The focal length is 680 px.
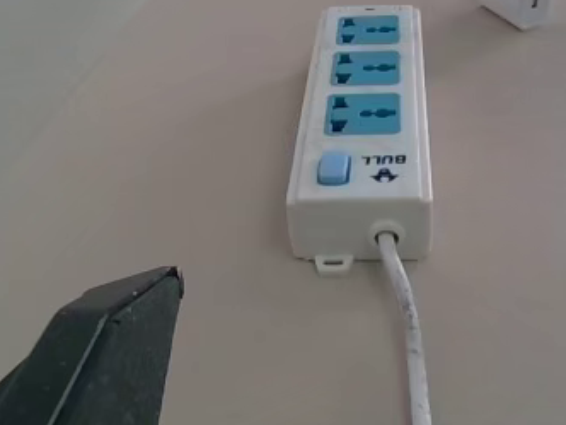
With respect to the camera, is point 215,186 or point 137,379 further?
point 215,186

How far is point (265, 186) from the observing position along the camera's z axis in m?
0.322

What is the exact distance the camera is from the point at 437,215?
288 millimetres

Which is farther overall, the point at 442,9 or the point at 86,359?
the point at 442,9

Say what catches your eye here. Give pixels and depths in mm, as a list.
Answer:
- strip (360,125): 281 mm

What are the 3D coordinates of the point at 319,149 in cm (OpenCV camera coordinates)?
(1.5, -2.5, 27.3)

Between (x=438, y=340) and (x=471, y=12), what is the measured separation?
0.268m

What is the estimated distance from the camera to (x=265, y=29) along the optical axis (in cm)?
44.3

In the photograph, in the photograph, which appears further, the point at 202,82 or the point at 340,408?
the point at 202,82

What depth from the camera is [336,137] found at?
277 millimetres

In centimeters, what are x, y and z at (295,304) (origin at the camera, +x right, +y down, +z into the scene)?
(0.5, 3.6, 26.2)

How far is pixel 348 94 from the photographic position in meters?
0.299

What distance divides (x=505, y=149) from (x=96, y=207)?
0.197 meters

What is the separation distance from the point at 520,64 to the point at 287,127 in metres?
0.140

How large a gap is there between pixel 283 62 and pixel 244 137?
78 mm

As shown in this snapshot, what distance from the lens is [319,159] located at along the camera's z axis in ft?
0.876

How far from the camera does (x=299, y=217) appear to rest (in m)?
0.259

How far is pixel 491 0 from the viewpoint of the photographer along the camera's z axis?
16.35 inches
